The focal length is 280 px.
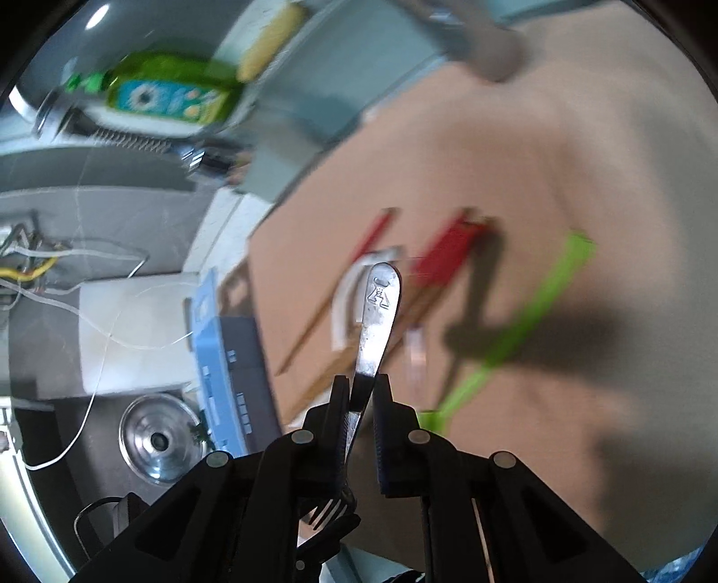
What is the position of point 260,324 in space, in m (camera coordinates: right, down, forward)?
(-0.130, 0.017, 0.342)

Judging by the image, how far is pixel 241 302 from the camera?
1.413 feet

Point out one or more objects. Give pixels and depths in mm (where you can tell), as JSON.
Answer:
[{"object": "sink drain", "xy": [156, 439], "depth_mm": 598}, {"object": "fork handle", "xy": [379, 310], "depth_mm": 105}, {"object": "green plastic spoon", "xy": [516, 332], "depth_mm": 133}, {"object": "blue rack", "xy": [220, 367]}]

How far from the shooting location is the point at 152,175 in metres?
0.346

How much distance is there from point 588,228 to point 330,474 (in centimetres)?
15.5

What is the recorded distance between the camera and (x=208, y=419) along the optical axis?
15.87 inches

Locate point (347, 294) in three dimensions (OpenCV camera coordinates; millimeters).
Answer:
(-10, -12, 201)

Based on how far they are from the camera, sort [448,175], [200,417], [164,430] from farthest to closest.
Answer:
[200,417], [164,430], [448,175]

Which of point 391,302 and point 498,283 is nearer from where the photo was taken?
point 391,302

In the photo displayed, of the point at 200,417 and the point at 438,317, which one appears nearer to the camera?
the point at 438,317

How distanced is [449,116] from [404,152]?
4.4 centimetres

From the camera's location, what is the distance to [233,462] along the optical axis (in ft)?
0.214

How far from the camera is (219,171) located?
6.85 inches

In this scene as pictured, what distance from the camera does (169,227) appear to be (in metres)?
0.455

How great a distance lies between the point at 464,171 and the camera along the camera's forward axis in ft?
0.481

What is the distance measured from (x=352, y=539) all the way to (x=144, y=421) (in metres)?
0.766

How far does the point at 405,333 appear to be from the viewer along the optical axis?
0.594 feet

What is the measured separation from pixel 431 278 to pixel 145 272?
729 mm
